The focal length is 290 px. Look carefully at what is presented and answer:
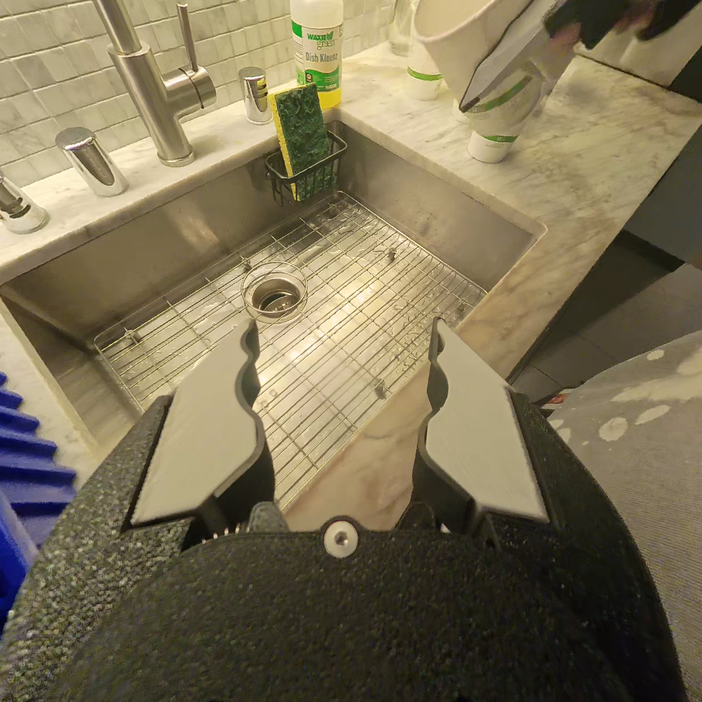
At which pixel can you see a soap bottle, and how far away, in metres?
[317, 49], 0.450 metres

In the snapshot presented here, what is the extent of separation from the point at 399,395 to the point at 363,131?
0.492 m

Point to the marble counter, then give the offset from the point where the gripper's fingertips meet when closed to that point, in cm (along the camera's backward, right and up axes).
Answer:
(569, 159), offset (-33.9, 36.5, 30.5)

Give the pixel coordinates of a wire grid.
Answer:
(323,342)

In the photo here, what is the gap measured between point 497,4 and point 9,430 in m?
0.474

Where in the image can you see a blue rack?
(22, 456)

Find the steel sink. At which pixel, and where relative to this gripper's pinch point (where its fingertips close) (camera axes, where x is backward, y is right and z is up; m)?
(475, 212), offset (-0.324, 0.201, 0.209)

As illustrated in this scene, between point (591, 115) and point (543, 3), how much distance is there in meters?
0.544

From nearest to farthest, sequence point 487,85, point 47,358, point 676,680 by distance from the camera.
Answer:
point 676,680
point 487,85
point 47,358

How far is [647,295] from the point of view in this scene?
150.0 cm

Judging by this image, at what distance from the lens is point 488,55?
22.0 centimetres

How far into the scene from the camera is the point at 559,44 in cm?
20.8

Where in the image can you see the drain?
(274, 296)

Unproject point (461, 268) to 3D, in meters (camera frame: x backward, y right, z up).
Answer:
(-0.570, 0.214, 0.159)

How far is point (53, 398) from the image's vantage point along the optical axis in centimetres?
27.4

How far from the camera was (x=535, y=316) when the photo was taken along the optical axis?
34.4cm

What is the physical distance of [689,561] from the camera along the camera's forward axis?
123 millimetres

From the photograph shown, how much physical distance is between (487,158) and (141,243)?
551mm

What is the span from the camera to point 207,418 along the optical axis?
8.1 centimetres

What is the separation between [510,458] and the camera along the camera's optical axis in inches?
2.79

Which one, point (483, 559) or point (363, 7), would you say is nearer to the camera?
point (483, 559)

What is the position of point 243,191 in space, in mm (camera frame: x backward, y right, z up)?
(-506, -185, 274)

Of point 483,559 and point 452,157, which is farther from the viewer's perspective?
point 452,157
